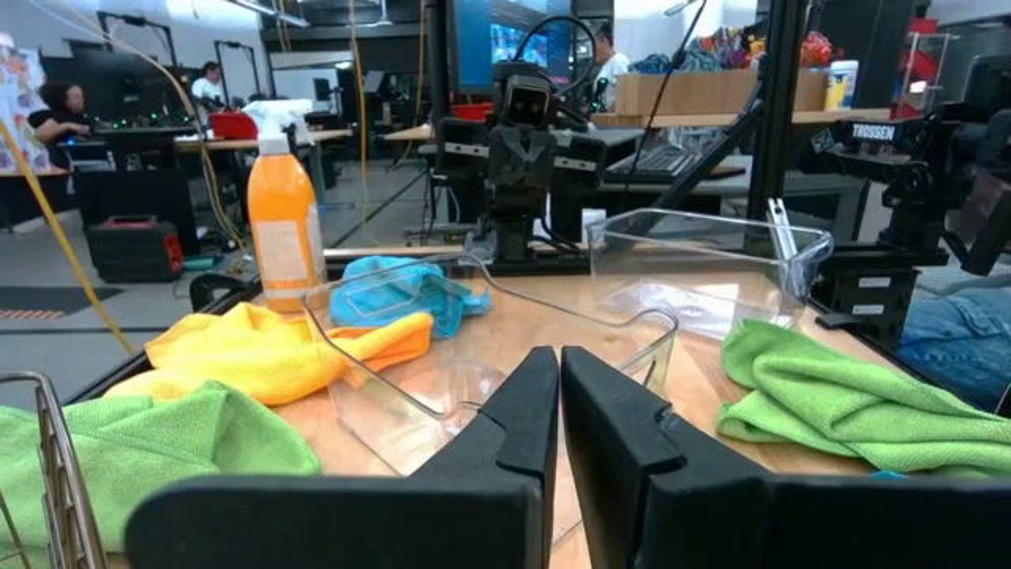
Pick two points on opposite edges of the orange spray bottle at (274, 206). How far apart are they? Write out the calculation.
Real size ≈ 7.6 cm
Edge pixels: (248, 209), (314, 203)
Size in pixels = √((314 − 248)² + (209 − 203)²) = 66 px
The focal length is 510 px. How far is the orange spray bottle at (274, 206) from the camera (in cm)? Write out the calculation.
Distance from the camera = focal length × real size ÷ size in pixels = 510 × 7.6 ÷ 66 = 58.7 cm
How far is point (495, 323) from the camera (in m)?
0.607
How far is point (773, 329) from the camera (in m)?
0.473
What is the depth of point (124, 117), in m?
3.946
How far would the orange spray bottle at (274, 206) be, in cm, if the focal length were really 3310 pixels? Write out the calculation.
Distance from the camera = focal length × real size ÷ size in pixels = 3310 × 7.6 ÷ 66 = 381.2 cm
